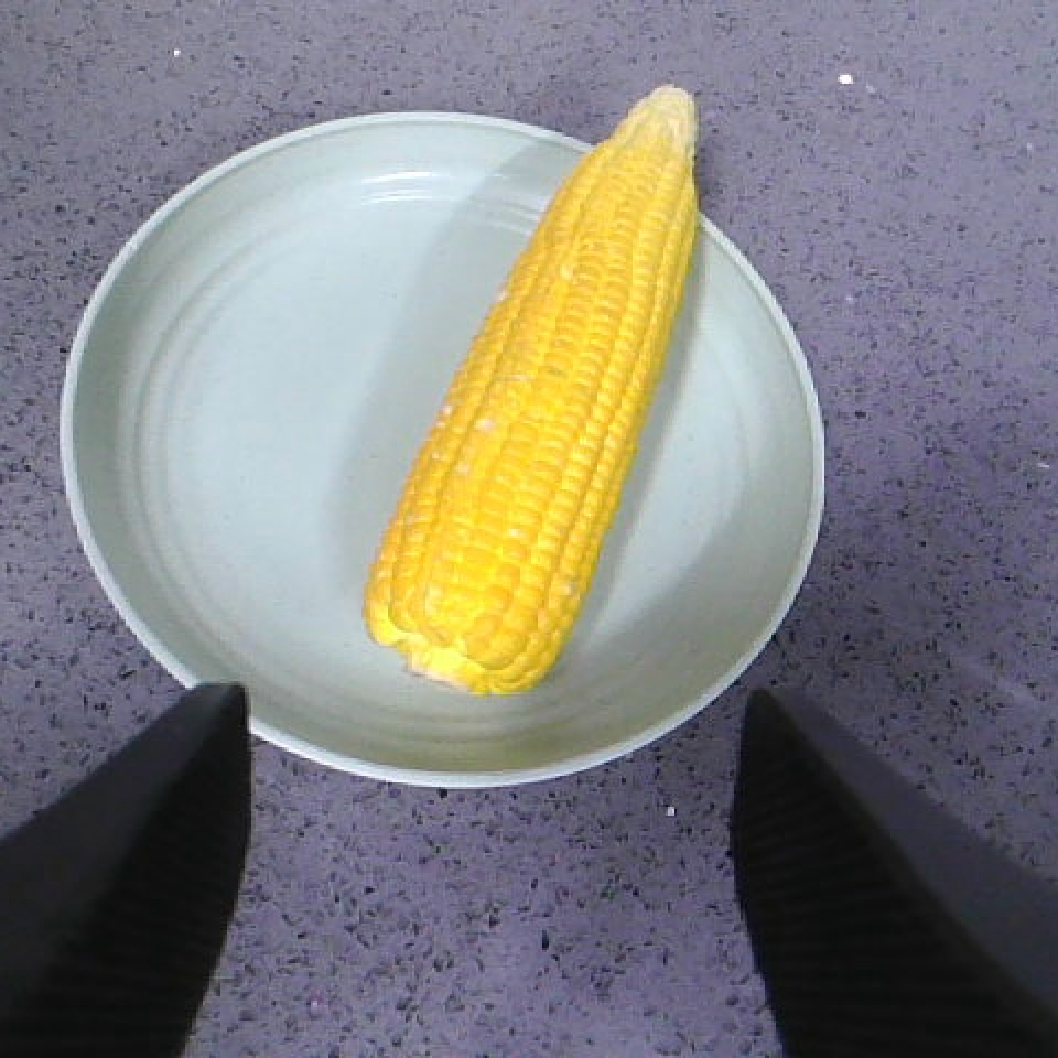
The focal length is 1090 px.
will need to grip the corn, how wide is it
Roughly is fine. 5 cm.
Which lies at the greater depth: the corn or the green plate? The green plate.
